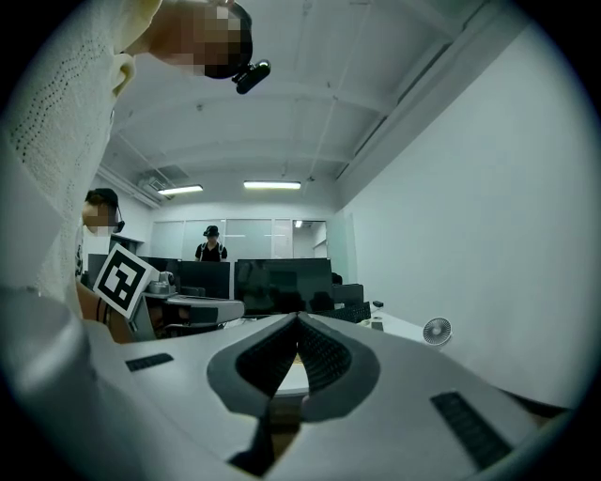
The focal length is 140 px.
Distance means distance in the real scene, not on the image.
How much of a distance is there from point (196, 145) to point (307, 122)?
7.712ft

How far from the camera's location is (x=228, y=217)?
3.369 m

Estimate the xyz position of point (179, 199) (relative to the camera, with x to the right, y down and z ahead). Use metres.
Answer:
(-3.366, -1.195, 3.205)

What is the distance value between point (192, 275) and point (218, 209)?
2.763 metres

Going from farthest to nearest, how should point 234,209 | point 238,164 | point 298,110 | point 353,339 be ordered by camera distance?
point 234,209, point 238,164, point 298,110, point 353,339

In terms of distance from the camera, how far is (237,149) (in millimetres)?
2522

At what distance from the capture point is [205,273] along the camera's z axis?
1.126m

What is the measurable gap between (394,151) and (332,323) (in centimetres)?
261.1

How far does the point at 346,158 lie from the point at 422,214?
2437mm

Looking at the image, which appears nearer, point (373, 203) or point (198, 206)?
point (373, 203)

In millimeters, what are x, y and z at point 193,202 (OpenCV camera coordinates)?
(-2869, -1078, 3263)

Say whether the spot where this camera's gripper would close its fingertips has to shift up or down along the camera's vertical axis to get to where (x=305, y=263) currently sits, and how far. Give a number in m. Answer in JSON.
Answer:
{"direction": "down", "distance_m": 0.089}

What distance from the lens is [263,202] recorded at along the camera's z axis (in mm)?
3559

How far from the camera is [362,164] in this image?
2.708m

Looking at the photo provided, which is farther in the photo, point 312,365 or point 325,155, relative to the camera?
point 325,155

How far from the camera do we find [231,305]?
0.167 metres

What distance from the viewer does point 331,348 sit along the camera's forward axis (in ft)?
0.225

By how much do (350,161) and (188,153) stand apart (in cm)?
372.3

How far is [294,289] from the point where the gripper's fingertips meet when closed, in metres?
0.790

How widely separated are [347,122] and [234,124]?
2.117 meters

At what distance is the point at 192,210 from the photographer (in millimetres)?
3231

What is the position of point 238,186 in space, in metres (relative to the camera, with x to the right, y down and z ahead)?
(-1.619, -1.492, 3.492)

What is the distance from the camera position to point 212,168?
3.016 meters

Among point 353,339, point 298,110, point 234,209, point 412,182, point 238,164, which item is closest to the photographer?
point 353,339

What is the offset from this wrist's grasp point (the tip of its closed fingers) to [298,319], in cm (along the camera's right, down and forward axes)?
(0.6, 0.6, -0.7)

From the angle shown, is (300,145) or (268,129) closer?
(268,129)

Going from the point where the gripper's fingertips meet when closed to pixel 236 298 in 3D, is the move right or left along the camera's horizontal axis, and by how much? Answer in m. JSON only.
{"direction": "left", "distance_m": 0.376}
